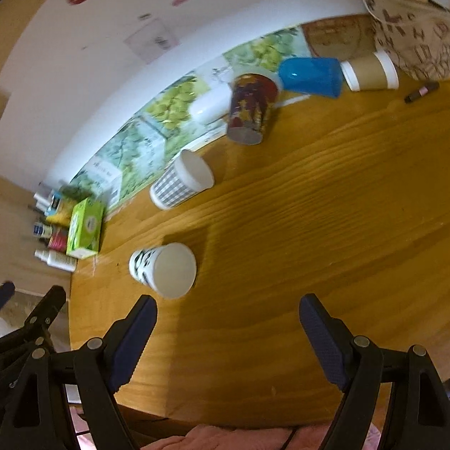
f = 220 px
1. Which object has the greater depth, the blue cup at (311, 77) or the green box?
green box
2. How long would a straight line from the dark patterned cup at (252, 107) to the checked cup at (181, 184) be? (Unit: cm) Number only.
15.3
